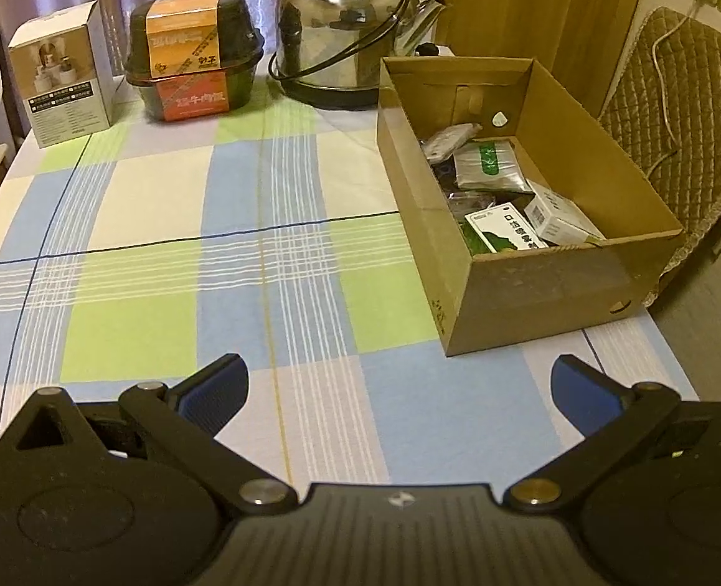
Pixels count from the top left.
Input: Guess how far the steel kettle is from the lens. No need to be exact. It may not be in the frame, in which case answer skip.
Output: The depth is 56 cm.
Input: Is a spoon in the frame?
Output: no
